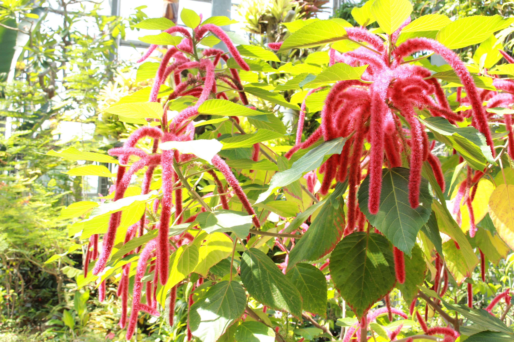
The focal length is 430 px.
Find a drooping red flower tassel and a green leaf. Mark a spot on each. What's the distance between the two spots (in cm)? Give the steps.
Drooping red flower tassel: pixel (399, 265), depth ≈ 64.3 cm
Green leaf: pixel (302, 165), depth ≈ 64.6 cm
Gap across the image ≈ 20.9 cm
Depth gap = 64.6 - 64.3 = 0.3 cm
Total distance = sqrt(gap across the image^2 + depth gap^2) = sqrt(20.9^2 + 0.3^2) = 20.9 cm
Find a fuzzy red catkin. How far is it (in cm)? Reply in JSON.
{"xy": [458, 70], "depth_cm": 61.3}
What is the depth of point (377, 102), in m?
0.614
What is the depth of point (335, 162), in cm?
71.3
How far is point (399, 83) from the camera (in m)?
0.669
